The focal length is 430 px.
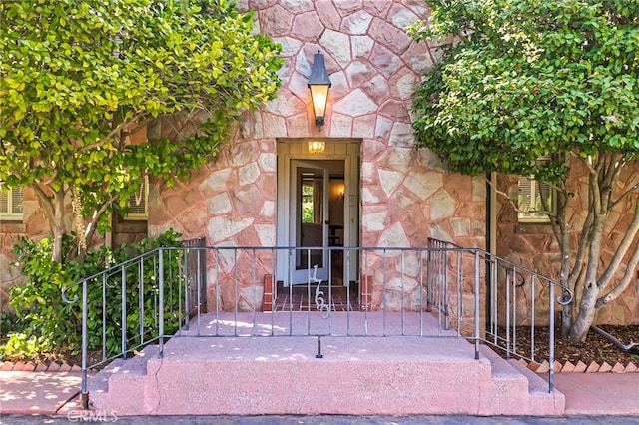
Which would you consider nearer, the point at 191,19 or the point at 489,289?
the point at 191,19

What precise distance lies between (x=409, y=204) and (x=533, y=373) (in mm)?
1955

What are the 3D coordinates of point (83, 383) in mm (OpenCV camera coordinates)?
(-1716, 1244, 3129)

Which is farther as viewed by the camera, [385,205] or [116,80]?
[385,205]

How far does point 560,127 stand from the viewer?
3072 mm

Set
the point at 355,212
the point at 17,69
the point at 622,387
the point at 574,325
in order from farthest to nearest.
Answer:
the point at 355,212 → the point at 574,325 → the point at 622,387 → the point at 17,69

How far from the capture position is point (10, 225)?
5262 millimetres

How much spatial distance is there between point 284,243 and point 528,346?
3180 mm

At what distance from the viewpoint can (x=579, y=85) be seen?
3061mm

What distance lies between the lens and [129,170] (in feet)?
13.0

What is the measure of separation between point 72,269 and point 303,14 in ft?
11.3

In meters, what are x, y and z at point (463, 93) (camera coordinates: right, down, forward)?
(1.18, -0.98, 3.52)

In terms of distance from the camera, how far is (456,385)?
3135 mm

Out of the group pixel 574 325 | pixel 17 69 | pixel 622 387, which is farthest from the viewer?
pixel 574 325

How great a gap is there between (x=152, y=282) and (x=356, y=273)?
122 inches

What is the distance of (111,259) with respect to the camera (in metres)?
4.12

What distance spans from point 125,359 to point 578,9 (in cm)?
429

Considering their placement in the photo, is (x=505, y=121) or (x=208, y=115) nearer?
(x=505, y=121)

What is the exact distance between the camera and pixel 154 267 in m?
3.89

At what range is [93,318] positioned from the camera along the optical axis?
390cm

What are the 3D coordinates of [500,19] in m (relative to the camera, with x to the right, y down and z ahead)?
(1.42, -1.51, 3.37)

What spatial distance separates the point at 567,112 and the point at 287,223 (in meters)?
3.79

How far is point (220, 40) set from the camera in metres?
3.35
